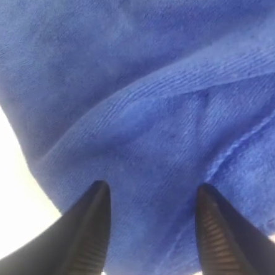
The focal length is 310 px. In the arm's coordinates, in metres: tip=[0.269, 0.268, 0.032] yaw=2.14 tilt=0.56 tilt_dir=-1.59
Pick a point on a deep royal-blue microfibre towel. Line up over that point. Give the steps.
Deep royal-blue microfibre towel: pixel (141, 82)
Where the gripper would land: (163, 198)
Offset right in the picture ≈ -0.004 m
Offset up in the picture ≈ 0.048 m
Picture right, in the arm's axes = (cos(yaw), sin(yaw)) = (cos(2.14), sin(2.14)) = (-0.539, 0.842)
Picture up, in the arm's axes = (-sin(yaw), cos(yaw)) = (-0.842, -0.539)
Move = offset right × picture right + offset up × picture up = -0.004 × (-0.539, 0.842) + 0.048 × (-0.842, -0.539) = (-0.038, -0.029) m
New position = tip + move = (0.269, 0.268) + (-0.038, -0.029) = (0.231, 0.239) m
Distance to move = √((-0.038)² + (-0.029)²) = 0.048 m
Already lined up (within 0.02 m)? 0.048 ≥ 0.02, so no
